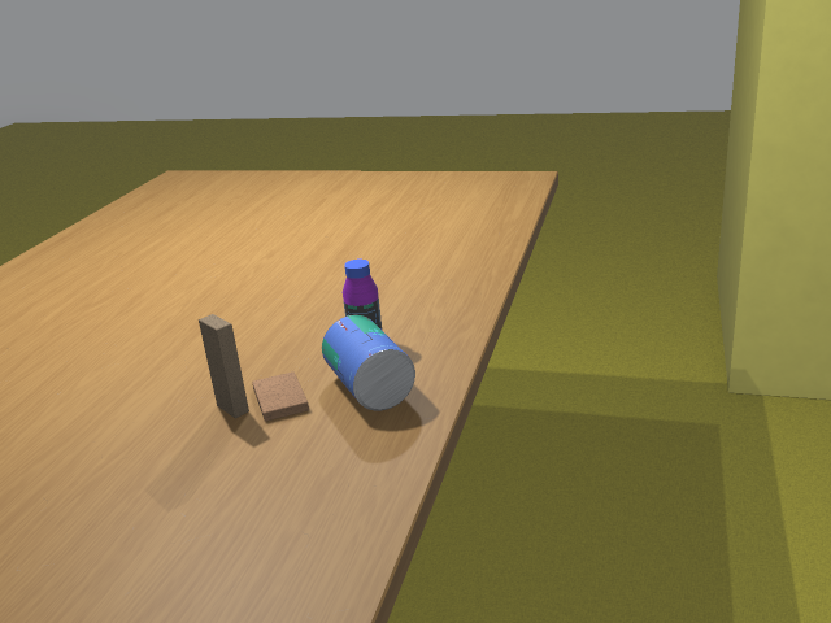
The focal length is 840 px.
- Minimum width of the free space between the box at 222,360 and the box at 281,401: 1.3 centimeters
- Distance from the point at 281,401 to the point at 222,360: 8.3 centimeters
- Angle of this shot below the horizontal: 26°
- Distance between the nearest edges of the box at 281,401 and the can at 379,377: 3.8 centimeters
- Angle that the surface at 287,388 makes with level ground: 0°
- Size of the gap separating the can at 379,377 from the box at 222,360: 10.0 centimeters
